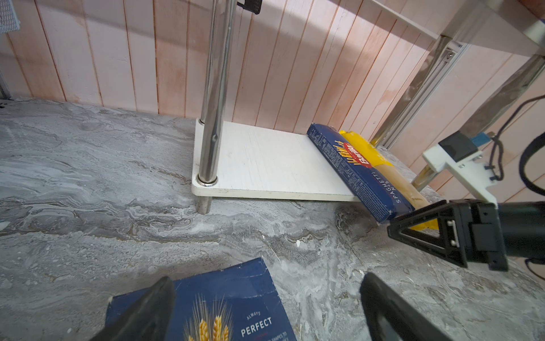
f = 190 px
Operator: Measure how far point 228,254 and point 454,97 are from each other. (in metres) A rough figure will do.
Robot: 0.90 m.
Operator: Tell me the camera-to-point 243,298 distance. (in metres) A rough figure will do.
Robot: 0.18 m.
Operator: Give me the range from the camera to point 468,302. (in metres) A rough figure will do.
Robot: 0.35 m.
